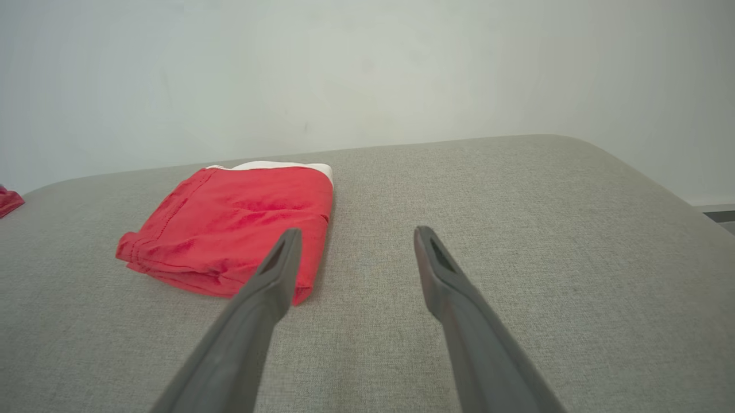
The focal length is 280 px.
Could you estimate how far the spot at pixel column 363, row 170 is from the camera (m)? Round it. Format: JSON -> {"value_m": 0.37}
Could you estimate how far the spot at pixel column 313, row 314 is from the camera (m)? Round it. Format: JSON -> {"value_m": 0.20}
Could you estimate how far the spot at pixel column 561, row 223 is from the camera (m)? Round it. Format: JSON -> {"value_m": 0.25}
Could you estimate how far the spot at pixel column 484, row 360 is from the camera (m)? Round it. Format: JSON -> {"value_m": 0.06}
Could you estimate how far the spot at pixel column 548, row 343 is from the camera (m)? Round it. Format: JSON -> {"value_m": 0.17}
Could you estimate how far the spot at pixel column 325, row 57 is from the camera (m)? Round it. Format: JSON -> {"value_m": 0.53}
